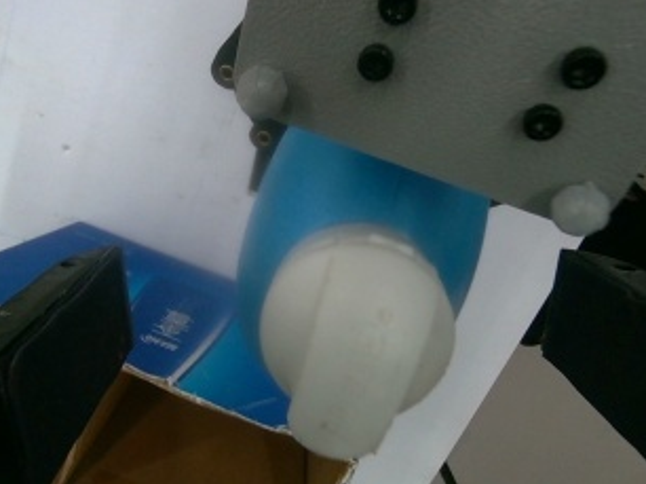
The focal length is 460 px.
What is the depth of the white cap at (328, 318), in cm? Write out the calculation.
Physical size ≈ 2.7 cm
Opposite edges: (279, 272), (416, 401)
Size in pixels = √((416 - 279)² + (401 - 272)²) = 188 px
Distance = focal length · physical size / size in pixels = 460 · 2.7 / 188 = 6.6 cm
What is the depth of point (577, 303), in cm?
9.9
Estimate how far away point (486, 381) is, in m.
0.40
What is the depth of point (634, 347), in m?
0.08
